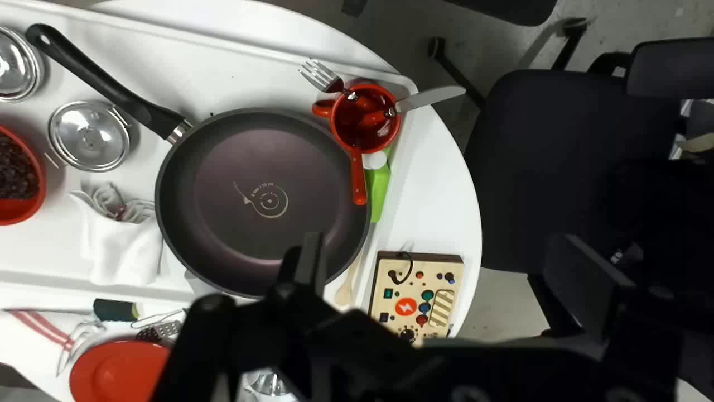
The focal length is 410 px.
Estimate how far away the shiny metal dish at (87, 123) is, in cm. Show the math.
True span ≈ 9.5 cm
Edges: (89, 102), (89, 171)
Apparent span = 171 - 102 = 69 px
Distance = focal length · true span / apparent span = 410 · 9.5 / 69 = 56.4 cm
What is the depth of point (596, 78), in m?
0.858
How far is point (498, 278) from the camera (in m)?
1.649
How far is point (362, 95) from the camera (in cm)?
52.2
